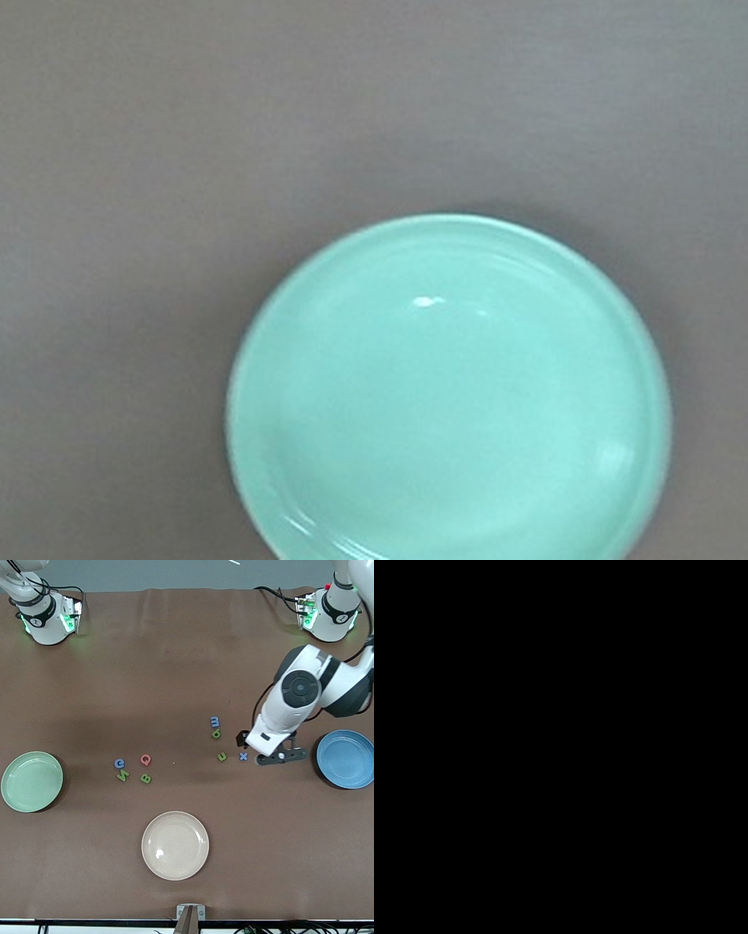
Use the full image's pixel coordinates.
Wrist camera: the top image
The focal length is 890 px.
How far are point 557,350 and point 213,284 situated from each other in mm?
165

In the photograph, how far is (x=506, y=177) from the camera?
1.342 ft

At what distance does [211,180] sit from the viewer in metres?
0.42

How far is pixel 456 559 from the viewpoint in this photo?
42.3 centimetres

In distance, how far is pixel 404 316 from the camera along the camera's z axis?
414mm

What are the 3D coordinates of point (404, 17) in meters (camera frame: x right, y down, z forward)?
(0.014, -0.117, 0.406)

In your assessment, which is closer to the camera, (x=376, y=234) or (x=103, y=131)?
(x=376, y=234)

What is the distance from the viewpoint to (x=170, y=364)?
43.1 cm

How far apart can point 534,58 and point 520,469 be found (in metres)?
0.19

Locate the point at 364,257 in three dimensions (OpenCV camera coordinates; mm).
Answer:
(-4, -10, 403)

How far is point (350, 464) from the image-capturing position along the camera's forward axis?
16.68 inches

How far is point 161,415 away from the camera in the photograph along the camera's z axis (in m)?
0.43

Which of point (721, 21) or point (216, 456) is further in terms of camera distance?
point (216, 456)

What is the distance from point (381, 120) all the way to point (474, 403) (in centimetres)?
13.9

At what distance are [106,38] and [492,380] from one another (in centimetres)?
23.8

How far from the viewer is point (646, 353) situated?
0.39m
